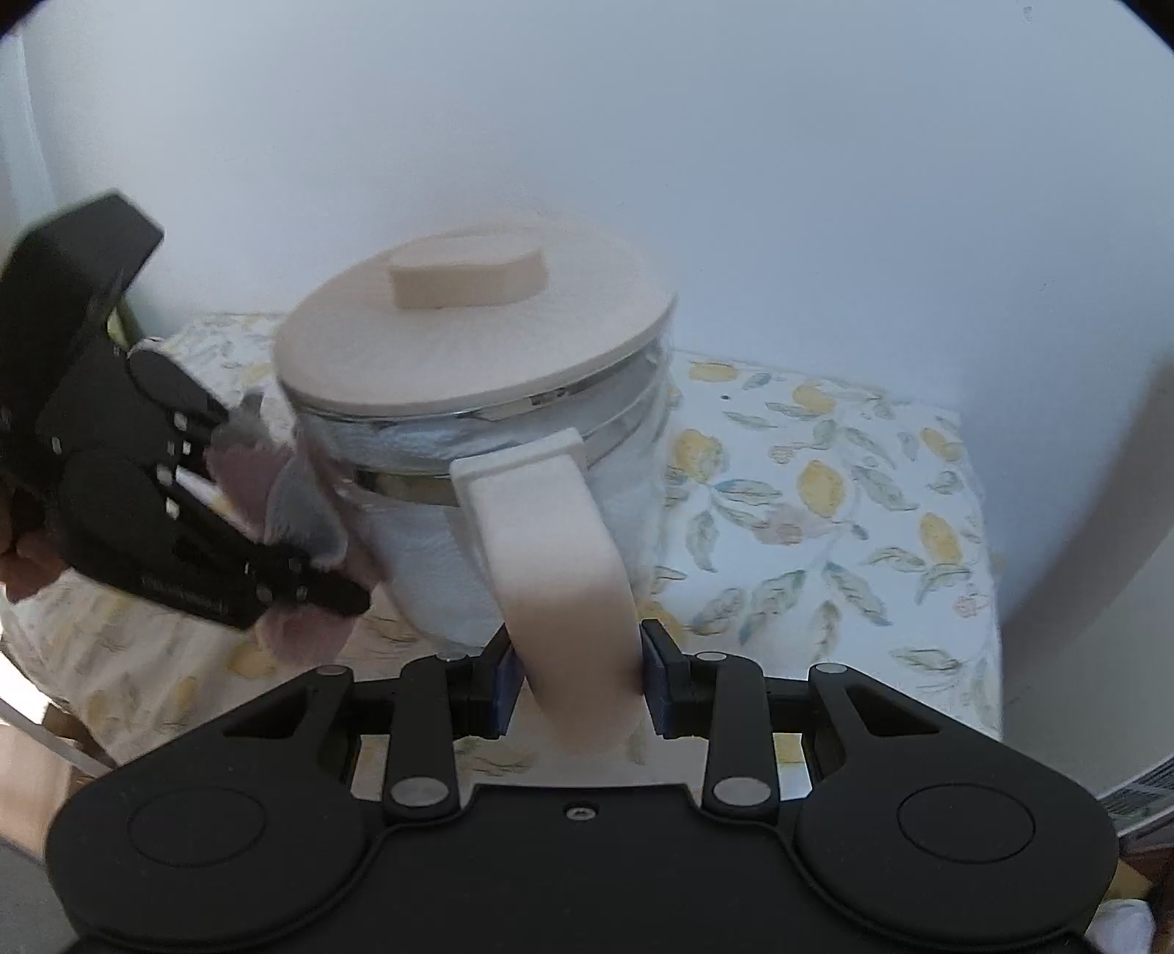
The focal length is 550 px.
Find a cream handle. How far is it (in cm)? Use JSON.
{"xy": [548, 548], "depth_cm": 11.8}
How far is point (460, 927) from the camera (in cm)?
3.9
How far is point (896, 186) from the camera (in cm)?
29.5
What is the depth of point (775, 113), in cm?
29.4
